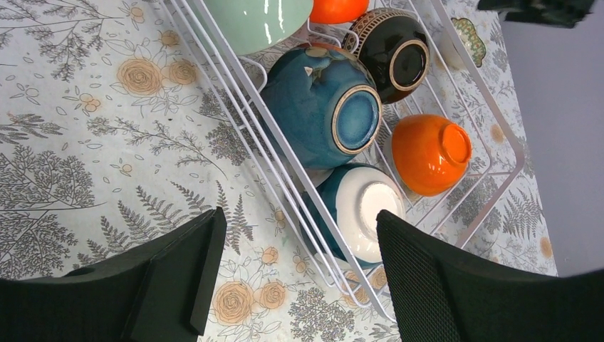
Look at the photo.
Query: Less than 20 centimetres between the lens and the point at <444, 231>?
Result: no
